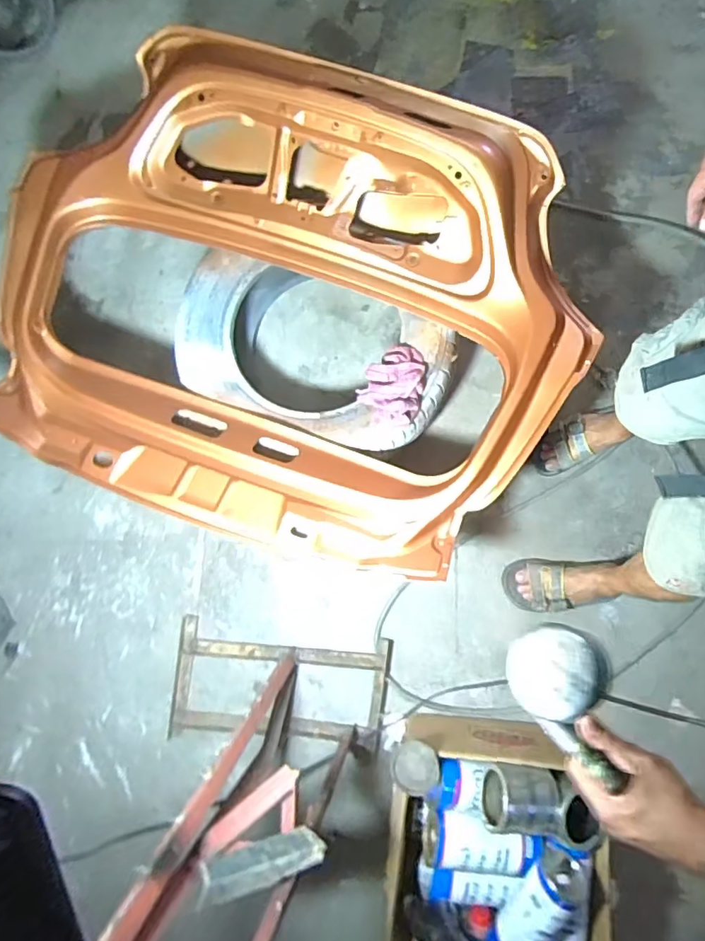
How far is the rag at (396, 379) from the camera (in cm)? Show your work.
Opposite edges: (401, 343), (385, 421)
Real span ≈ 16.8 cm
Span in the image = √((401 - 385)² + (421 - 343)²) = 80 px
Focal length ≈ 530 px
Distance from the camera = focal length × real span / span in the image = 530 × 16.8 / 80 = 111.3 cm
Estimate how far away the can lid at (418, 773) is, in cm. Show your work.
Opposite edges: (416, 740), (416, 798)
Real span ≈ 10.5 cm
Span in the image = 798 - 740 = 58 px
Distance from the camera = focal length × real span / span in the image = 530 × 10.5 / 58 = 95.9 cm
